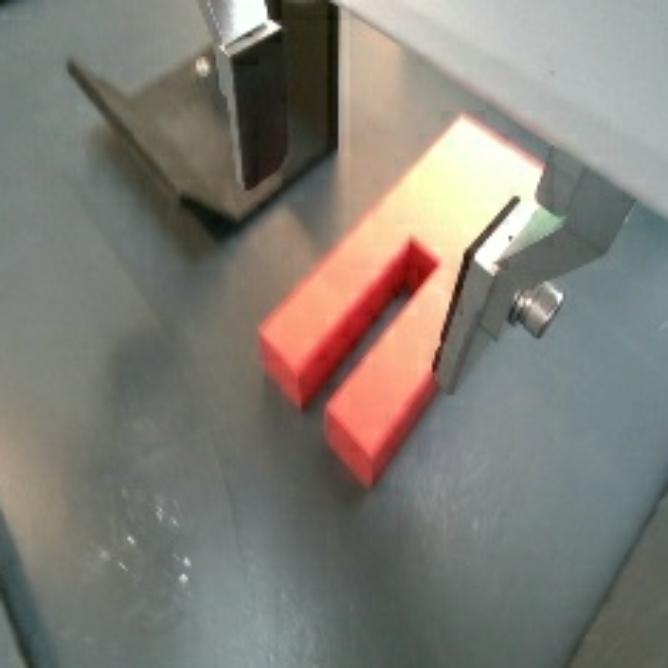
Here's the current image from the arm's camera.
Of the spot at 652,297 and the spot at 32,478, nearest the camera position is the spot at 32,478.
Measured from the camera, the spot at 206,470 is 18.4 centimeters away.
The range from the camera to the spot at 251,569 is 16.7 centimeters.
